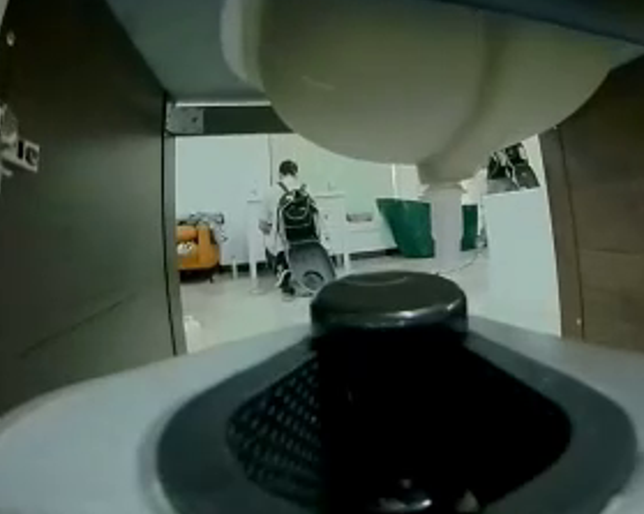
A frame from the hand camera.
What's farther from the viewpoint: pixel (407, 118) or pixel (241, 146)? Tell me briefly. Pixel (241, 146) is further.
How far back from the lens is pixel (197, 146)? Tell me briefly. About 374.8 cm from the camera.
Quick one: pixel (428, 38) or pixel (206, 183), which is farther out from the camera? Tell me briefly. Pixel (206, 183), it's more distant.
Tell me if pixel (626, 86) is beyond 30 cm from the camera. Yes
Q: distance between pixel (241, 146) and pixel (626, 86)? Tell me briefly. approx 385.2 cm
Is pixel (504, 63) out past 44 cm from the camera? No
